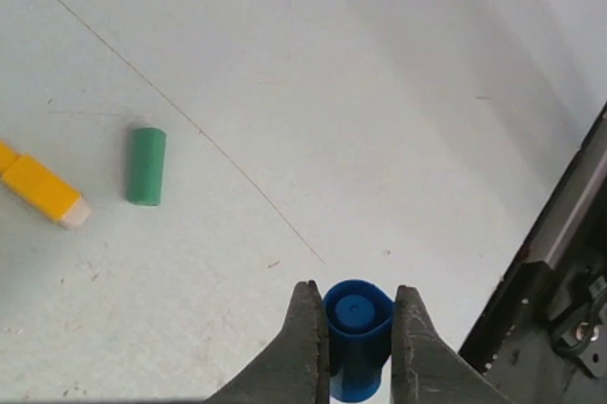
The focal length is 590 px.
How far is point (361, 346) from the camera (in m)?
0.122
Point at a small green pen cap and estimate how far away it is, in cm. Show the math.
Location: (146, 146)
Edge pixels: (143, 205), (148, 128)
Size in the image = sqrt((148 - 143)^2 + (205 - 128)^2) = 77 px
Physical size ≈ 3.1 cm
Distance = focal length * physical size / size in the image = 590 * 3.1 / 77 = 23.8 cm
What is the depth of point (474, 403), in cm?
7.8
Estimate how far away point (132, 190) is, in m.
0.235
